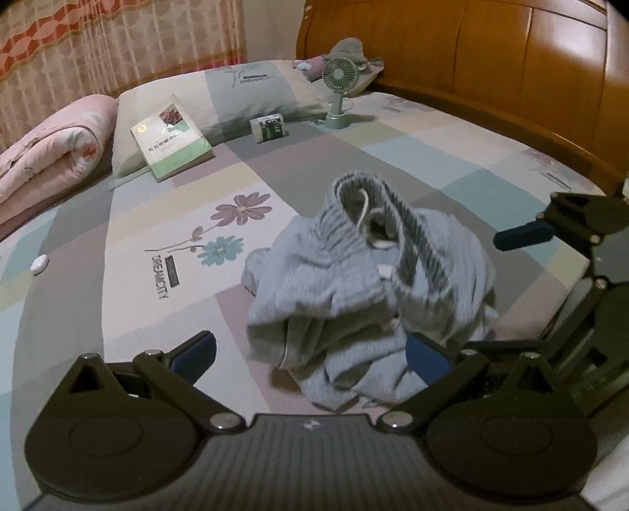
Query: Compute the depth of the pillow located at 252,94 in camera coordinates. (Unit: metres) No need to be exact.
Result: Somewhere near 0.75 m.
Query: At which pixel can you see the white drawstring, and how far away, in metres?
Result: 368,220, 0.28 m
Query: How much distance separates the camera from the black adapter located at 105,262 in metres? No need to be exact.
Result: I don't see any black adapter in this image.
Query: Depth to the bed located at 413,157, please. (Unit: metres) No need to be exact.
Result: About 0.59 m.
